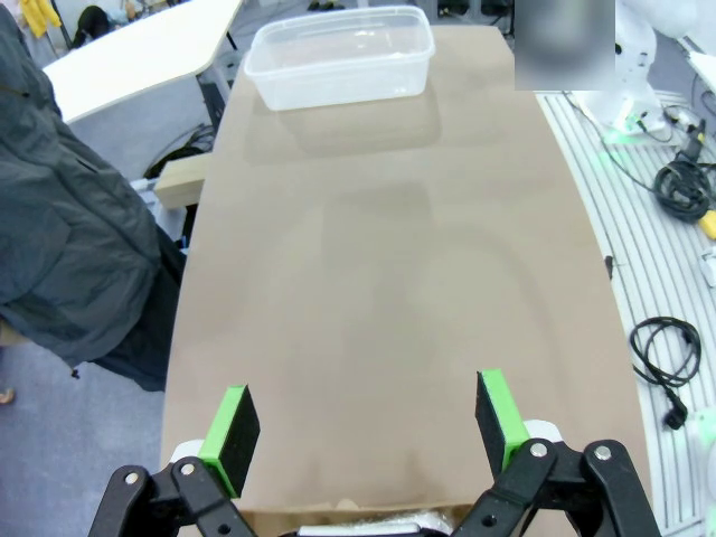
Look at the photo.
Tell me how far into the scene the bare brown bench located at (382, 291) sits, measured from the camera. 51.3 centimetres
Quick one: pixel (682, 483) or pixel (53, 337), which is farther out from the camera? pixel (53, 337)
How far off is pixel (324, 488) from whoever took this picture? 40.6 centimetres
Hey, which is nearer the camera, pixel (276, 33) or pixel (220, 288)? pixel (220, 288)
Which one's further back, pixel (463, 451) or pixel (505, 196)? pixel (505, 196)
Quick check: how far is pixel (220, 288) from the bare brown bench located at (382, 291)? 22.3 centimetres
